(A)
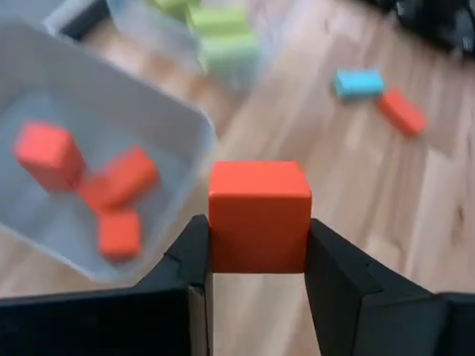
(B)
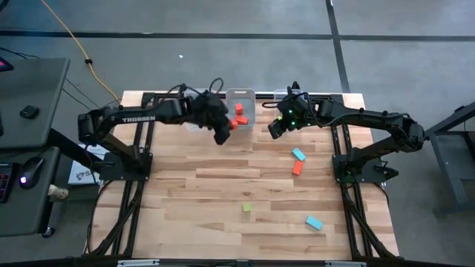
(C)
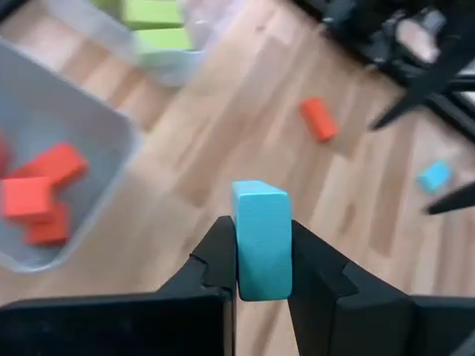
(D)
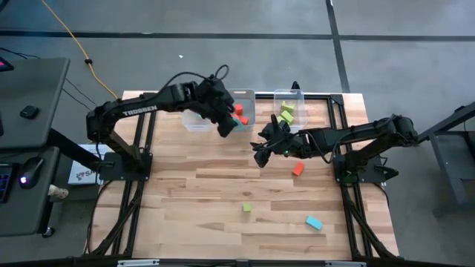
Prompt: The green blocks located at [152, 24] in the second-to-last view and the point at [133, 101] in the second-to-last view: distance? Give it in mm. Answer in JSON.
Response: {"estimate_mm": 90}

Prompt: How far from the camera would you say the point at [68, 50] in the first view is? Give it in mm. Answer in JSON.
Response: {"estimate_mm": 252}

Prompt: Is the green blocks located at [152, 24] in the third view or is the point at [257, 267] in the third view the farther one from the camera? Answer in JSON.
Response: {"estimate": "green blocks located at [152, 24] in the third view"}

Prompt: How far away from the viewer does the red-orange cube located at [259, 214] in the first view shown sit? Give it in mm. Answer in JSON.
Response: {"estimate_mm": 94}

